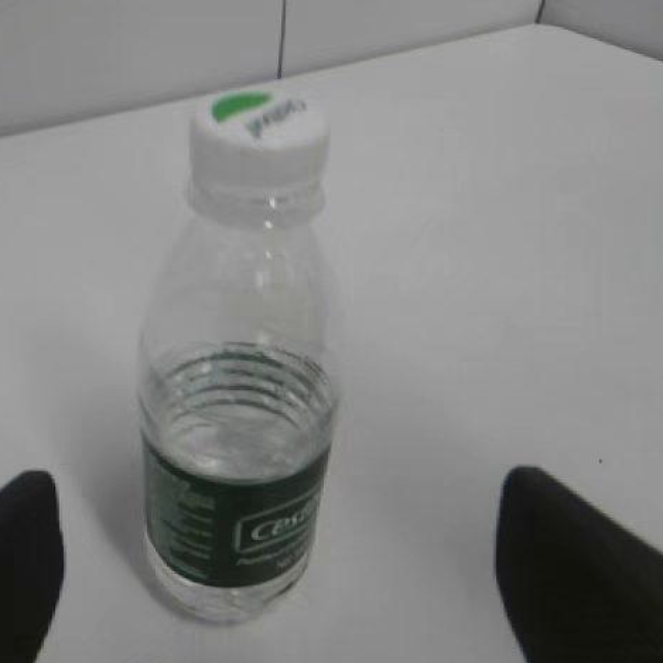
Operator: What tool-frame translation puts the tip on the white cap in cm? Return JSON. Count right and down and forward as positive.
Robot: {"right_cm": -0.4, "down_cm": -5.7, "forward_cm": 5.7}
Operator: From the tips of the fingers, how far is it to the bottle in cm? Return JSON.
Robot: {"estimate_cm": 7.0}
